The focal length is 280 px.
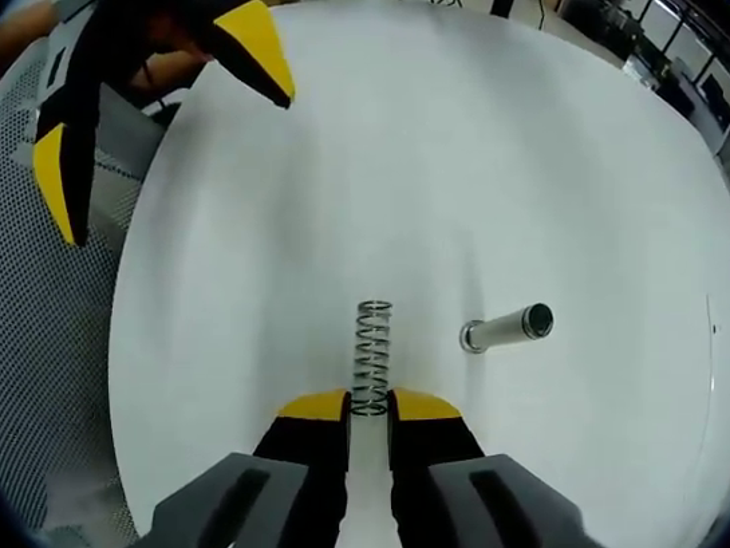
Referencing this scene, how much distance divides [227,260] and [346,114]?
12.4 centimetres

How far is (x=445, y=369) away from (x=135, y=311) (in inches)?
7.01

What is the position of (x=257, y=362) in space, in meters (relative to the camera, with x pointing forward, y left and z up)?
(0.125, 0.051, -0.043)

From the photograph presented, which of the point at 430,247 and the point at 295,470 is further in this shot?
the point at 430,247

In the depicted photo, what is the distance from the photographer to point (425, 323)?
0.133 m

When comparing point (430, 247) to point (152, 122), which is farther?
point (152, 122)

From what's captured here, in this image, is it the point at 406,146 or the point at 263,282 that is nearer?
the point at 263,282

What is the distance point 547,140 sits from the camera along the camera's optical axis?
0.175 meters

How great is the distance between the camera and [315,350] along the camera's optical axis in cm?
12.8

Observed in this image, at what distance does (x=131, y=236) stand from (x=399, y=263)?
0.177 metres

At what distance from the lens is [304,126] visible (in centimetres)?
17.0

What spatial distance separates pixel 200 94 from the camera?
18.7 centimetres

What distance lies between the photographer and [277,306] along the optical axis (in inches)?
5.27

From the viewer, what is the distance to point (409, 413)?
0.087 metres

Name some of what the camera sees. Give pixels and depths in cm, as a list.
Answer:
- spring [374,346]: 12.5 cm
- pin [505,328]: 9.2 cm

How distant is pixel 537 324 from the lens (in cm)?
7.6

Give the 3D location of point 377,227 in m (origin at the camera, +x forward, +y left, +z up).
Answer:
(0.147, -0.006, 0.025)

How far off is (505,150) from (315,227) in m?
0.140
